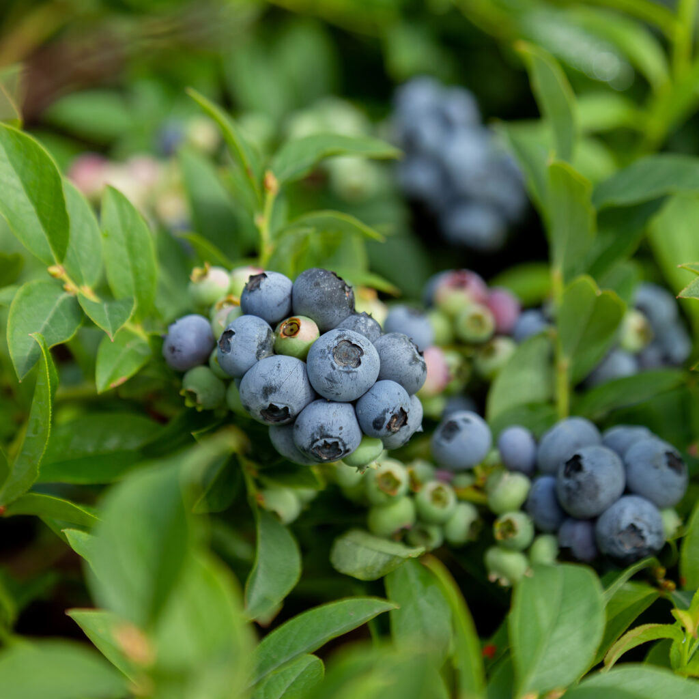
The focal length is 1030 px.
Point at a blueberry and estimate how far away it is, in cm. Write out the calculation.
Pixel: (276, 389)
Endpoints: (244, 408), (306, 372)
Span in the image = √((306 - 244)² + (408 - 372)²) = 72 px
Actual span ≈ 1.4 cm
Depth = focal length · actual span / span in the image = 1030 · 1.4 / 72 = 20.0 cm
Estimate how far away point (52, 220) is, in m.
0.242
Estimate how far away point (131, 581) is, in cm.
15.7
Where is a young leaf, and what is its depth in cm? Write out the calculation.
Pixel: (314, 631)
Endpoints: (255, 660), (383, 600)
Span in the image = √((383 - 255)² + (660 - 600)²) = 141 px
Actual span ≈ 2.8 cm
Depth = focal length · actual span / span in the image = 1030 · 2.8 / 141 = 20.5 cm
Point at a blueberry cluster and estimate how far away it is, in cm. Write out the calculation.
Pixel: (299, 363)
Endpoints: (188, 315), (420, 422)
Span in the image = √((420 - 188)² + (422 - 315)²) = 255 px
Actual span ≈ 5.3 cm
Depth = focal length · actual span / span in the image = 1030 · 5.3 / 255 = 21.4 cm
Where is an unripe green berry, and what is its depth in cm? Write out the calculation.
Pixel: (391, 517)
Endpoints: (368, 526), (414, 507)
Span in the image = √((414 - 368)² + (526 - 507)²) = 50 px
Actual span ≈ 1.2 cm
Depth = focal length · actual span / span in the image = 1030 · 1.2 / 50 = 24.7 cm
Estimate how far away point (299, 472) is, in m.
0.235
